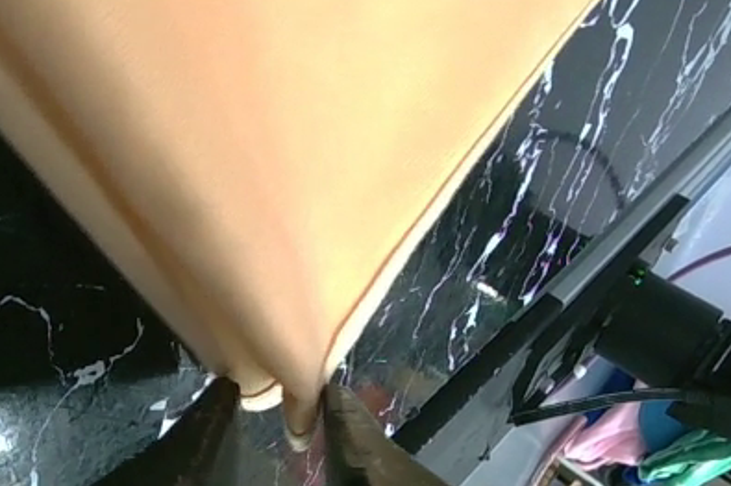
Q1. Which direction and how far sideways to align the fingertips with the fabric @ (x=252, y=58)?
A1. 0.5 centimetres left

Q2. how far in front of the tool tip is the fabric @ (x=252, y=58), along the approach
A2. 1.6 centimetres

